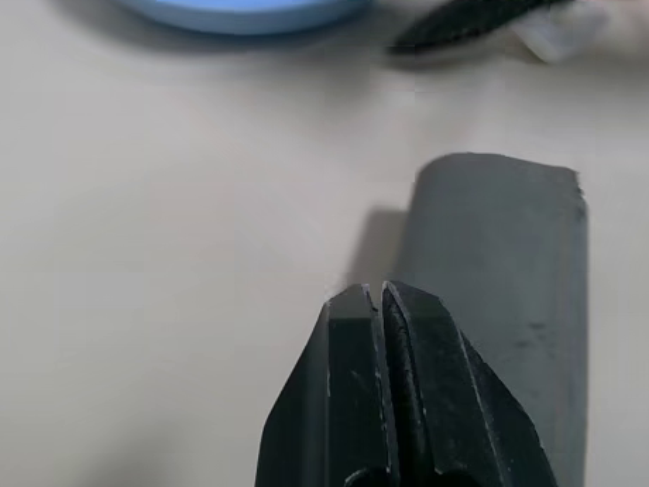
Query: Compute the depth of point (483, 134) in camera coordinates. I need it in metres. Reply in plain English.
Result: From the viewpoint of this photo, point (483, 134) is 0.240 m away.
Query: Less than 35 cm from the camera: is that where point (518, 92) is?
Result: yes
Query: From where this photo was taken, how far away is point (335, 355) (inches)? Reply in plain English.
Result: Point (335, 355) has a depth from the camera of 2.8 in.
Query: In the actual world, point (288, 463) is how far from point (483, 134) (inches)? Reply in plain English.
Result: The distance separating point (288, 463) and point (483, 134) is roughly 8.1 in.
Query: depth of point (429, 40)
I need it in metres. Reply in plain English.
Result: Point (429, 40) sits 0.254 m from the camera.
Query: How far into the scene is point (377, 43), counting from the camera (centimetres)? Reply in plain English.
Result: In this image, the depth of point (377, 43) is roughly 27.7 cm.
